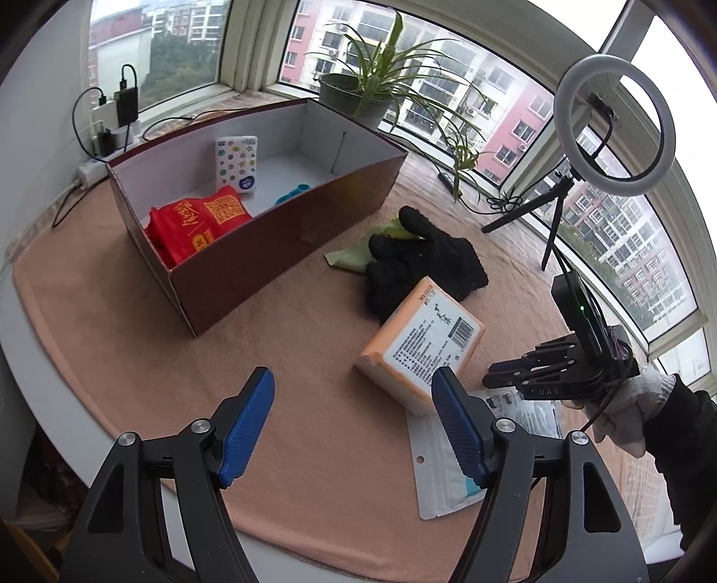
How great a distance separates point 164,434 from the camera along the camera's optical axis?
169 millimetres

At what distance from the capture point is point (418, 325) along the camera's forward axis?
0.793 feet

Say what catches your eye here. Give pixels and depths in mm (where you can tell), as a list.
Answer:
- flat white mask packet (448, 457)
- green cloth (353, 258): 316 mm
- tripod (557, 193): 375 mm
- power strip (92, 173)
- black glove (421, 260): 316 mm
- orange tissue pack (421, 343): 233 mm

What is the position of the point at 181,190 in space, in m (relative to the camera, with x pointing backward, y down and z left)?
(-0.287, -0.140, 0.223)

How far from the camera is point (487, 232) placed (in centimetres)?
46.5

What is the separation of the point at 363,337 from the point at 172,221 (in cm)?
22.9

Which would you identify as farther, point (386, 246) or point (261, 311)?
point (386, 246)

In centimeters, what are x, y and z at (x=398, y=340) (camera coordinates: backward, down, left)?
(-23.3, 3.6, -3.8)

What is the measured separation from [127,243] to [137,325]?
0.369 ft

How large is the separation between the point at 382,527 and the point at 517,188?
2.120 feet

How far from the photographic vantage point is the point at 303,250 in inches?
11.35

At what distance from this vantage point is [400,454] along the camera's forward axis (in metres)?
0.226

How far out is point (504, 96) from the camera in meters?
0.394

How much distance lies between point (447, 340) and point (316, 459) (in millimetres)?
155

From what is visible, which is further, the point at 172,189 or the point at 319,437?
the point at 172,189

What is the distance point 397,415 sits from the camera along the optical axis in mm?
246

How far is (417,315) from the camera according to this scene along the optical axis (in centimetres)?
24.7

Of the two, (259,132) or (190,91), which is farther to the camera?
(190,91)
